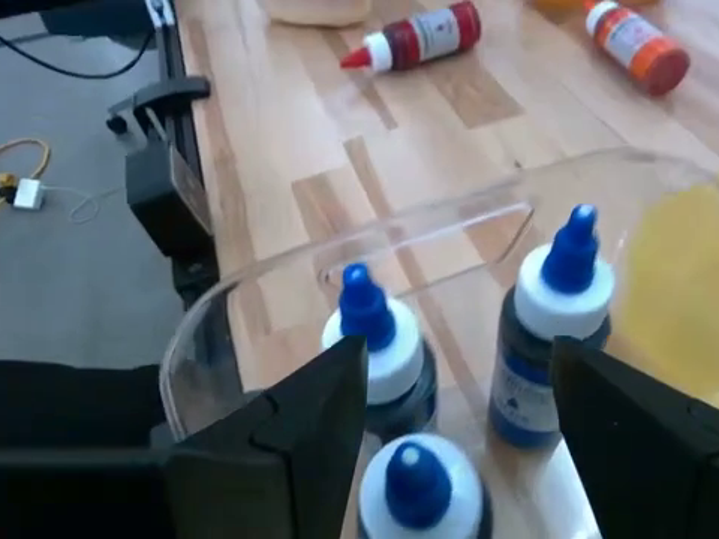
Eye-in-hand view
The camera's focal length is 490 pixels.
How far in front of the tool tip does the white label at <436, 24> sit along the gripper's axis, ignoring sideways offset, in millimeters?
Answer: Estimated 333 millimeters.
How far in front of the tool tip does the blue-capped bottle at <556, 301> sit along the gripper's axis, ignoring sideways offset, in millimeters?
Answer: Estimated 27 millimeters.
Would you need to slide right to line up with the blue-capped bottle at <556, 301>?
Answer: Yes.
